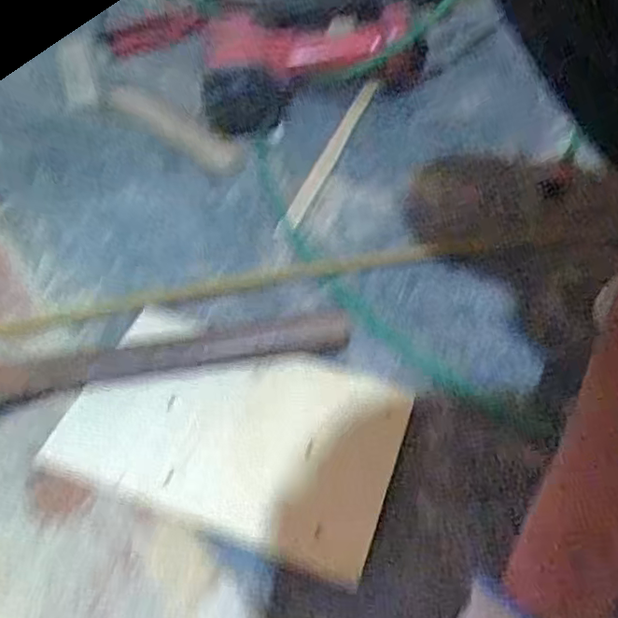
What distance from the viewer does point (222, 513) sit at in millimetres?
442

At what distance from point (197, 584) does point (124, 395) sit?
0.522 ft

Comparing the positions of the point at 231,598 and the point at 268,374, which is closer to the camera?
the point at 231,598

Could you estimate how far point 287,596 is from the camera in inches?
16.58

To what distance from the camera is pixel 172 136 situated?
71.2 centimetres

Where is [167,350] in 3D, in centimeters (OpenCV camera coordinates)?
(-12.1, 3.5, 51.7)

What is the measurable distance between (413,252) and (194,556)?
34.3 cm

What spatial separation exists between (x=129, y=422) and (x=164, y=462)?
0.047 metres

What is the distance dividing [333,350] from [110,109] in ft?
1.333

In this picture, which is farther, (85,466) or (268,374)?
(268,374)

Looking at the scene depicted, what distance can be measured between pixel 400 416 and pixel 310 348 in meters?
0.099

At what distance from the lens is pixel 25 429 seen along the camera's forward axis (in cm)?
47.8

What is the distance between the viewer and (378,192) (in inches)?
25.85

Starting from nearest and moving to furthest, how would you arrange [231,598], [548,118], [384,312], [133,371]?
[231,598] → [133,371] → [384,312] → [548,118]

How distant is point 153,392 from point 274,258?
0.574 ft

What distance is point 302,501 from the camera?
1.507ft

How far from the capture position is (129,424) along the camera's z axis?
1.570 ft

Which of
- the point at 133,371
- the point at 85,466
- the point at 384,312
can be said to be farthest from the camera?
the point at 384,312

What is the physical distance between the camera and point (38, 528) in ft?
1.460

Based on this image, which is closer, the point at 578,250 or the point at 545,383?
the point at 545,383

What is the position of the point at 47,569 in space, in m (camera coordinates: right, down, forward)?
(-0.185, 0.185, 0.430)

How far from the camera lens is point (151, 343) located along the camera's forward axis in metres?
0.520

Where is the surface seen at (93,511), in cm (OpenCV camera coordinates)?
(-15.8, 14.8, 44.5)
